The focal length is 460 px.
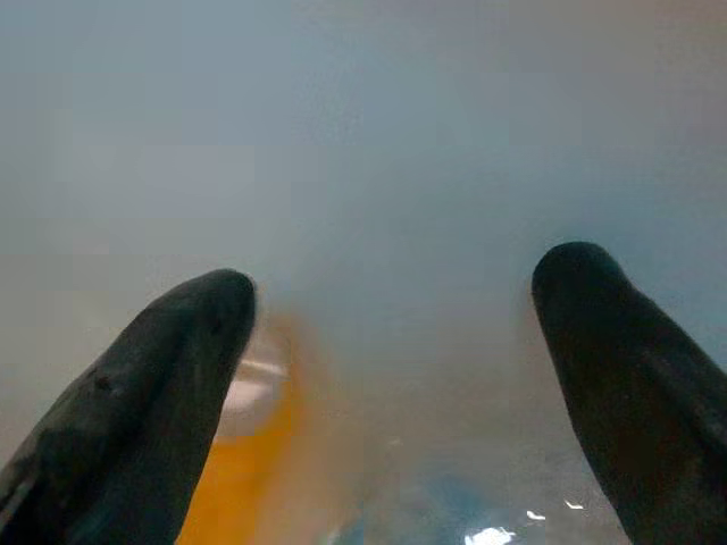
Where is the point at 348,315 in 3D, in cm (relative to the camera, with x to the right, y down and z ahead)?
(-0.3, 1.2, 11.5)

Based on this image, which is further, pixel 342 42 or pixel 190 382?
pixel 342 42

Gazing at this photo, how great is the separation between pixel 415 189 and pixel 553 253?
1.32 inches

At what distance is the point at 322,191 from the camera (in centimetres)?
10.8

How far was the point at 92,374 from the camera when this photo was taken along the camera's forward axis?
63 mm

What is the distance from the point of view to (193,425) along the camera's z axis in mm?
72

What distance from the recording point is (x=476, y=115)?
3.81 inches

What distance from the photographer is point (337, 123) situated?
0.103 meters

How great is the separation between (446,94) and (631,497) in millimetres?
80

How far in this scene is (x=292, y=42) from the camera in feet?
0.332

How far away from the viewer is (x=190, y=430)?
0.233ft

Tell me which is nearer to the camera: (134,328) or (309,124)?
(134,328)

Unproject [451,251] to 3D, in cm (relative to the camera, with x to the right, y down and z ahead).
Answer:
(2.1, -0.4, 10.6)

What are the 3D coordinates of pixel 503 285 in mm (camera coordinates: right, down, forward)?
(33, 4, 105)

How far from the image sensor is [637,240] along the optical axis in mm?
96

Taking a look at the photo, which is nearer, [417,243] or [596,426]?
[596,426]

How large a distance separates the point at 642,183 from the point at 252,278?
0.295 ft

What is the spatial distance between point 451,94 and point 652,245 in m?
0.053

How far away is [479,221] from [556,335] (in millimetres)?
30

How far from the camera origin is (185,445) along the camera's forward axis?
7.0cm

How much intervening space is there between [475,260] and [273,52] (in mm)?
66
